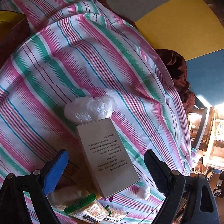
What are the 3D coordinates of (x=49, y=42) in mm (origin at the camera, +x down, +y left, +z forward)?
(-128, 107, 134)

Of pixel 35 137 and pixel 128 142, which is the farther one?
pixel 128 142

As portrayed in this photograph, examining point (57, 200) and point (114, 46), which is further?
point (114, 46)

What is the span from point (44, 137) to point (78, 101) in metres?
0.084

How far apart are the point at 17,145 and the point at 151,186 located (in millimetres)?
362

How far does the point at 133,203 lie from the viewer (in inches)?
8.94

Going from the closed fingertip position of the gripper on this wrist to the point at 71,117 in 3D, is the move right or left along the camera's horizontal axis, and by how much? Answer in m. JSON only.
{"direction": "left", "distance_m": 0.048}

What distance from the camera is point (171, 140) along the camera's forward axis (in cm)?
28.2

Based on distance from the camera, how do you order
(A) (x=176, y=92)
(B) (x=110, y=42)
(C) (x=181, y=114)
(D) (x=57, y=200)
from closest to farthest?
1. (D) (x=57, y=200)
2. (B) (x=110, y=42)
3. (A) (x=176, y=92)
4. (C) (x=181, y=114)

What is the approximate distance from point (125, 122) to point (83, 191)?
149 mm

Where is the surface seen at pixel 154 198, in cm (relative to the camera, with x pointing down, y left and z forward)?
(31.7, -16.7, 27.0)

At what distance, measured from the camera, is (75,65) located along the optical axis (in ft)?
0.531

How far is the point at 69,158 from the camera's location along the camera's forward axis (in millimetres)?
158

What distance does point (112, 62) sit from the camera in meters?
0.191

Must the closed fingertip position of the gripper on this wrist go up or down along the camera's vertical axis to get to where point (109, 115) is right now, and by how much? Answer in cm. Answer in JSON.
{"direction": "up", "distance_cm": 4.2}

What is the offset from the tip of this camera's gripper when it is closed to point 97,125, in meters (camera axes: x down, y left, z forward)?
(-0.029, 0.012, 0.009)

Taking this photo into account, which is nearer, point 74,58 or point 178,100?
point 74,58

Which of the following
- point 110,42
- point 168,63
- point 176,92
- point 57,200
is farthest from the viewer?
point 168,63

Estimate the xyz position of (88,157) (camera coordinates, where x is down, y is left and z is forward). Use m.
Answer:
(0.050, 0.026, 0.108)

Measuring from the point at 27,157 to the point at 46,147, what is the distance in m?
0.043

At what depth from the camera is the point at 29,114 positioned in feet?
0.420

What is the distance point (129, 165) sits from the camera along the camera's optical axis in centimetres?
11.3

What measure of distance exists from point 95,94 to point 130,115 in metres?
0.084

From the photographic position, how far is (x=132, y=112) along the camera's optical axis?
213mm

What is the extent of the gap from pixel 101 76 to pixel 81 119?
3.57 inches

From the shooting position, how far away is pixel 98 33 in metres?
0.177

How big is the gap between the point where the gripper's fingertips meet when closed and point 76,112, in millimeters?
63
